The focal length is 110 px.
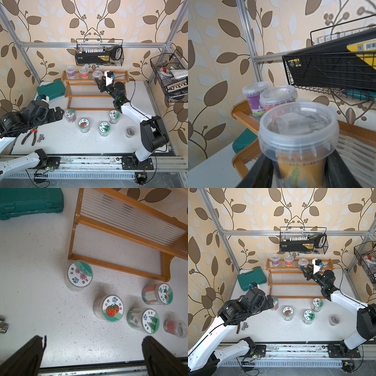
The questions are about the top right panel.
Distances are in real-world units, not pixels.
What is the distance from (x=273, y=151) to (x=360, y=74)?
0.18 m

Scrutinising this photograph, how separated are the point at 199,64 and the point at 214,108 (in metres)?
0.22

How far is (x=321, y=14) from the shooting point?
32.2 cm

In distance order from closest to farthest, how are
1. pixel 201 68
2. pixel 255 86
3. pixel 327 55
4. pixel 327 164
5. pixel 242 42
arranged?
pixel 327 164 < pixel 327 55 < pixel 255 86 < pixel 201 68 < pixel 242 42

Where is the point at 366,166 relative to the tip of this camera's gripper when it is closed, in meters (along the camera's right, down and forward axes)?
(0.083, 0.030, 0.014)

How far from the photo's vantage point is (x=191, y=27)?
541 millimetres

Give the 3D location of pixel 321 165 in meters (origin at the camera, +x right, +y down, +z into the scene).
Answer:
(0.026, 0.043, 0.065)

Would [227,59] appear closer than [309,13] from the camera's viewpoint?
No

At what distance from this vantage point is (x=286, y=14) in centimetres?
43.5

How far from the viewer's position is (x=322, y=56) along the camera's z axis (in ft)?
0.65

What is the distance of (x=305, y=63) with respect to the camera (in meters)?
0.23

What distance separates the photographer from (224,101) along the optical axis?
66.9 cm

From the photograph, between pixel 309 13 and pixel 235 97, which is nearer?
pixel 309 13

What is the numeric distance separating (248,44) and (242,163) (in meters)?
0.61

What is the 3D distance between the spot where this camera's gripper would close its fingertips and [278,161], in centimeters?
3.3

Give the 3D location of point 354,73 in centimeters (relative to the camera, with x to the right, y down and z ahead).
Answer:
(12.9, -3.3, 16.8)

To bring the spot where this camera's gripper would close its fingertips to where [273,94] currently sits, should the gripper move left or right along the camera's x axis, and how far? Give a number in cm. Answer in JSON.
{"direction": "left", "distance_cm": 2.8}

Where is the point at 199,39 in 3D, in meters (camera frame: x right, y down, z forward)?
(-0.387, -0.244, 0.563)

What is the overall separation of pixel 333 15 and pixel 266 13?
35.4 centimetres

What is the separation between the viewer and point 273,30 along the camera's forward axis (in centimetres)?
52.4

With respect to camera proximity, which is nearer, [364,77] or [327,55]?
[364,77]

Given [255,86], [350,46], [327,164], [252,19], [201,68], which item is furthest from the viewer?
[252,19]

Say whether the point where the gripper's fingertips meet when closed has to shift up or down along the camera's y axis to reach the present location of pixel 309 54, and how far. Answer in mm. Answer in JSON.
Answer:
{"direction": "up", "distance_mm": 128}

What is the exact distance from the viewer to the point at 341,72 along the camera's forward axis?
181 millimetres

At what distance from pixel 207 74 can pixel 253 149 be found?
456 millimetres

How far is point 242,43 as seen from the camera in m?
0.68

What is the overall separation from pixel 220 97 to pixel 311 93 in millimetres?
510
